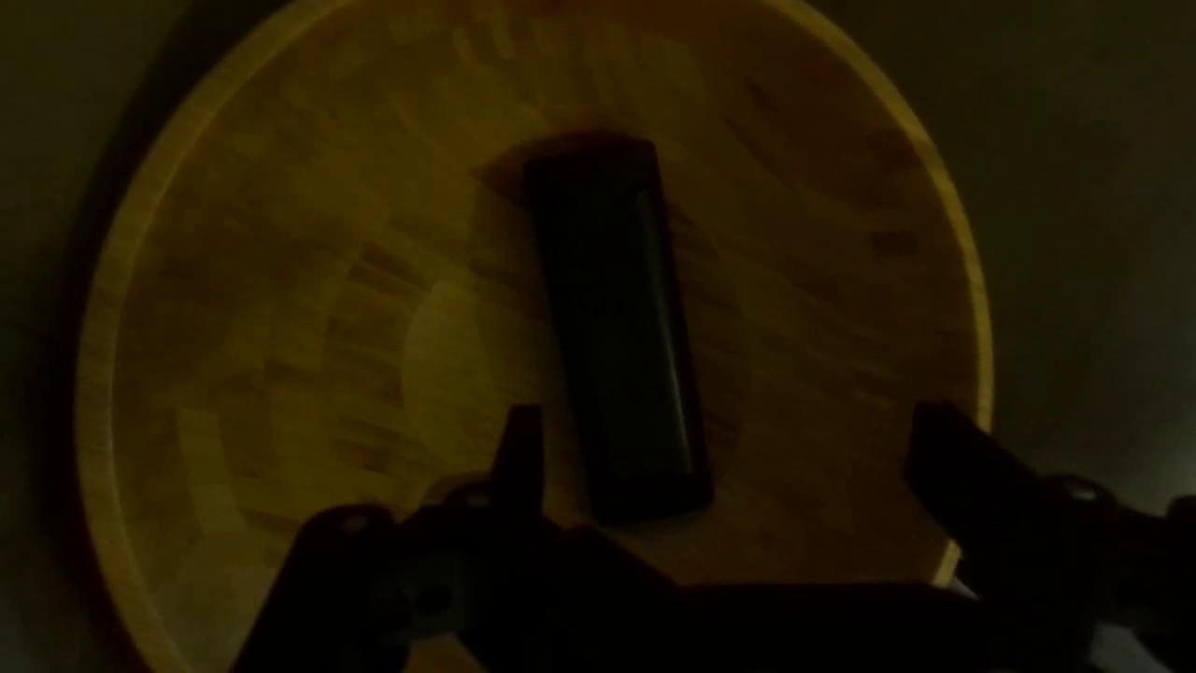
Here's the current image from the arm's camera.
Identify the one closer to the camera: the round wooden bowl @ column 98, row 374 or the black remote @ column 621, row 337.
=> The round wooden bowl.
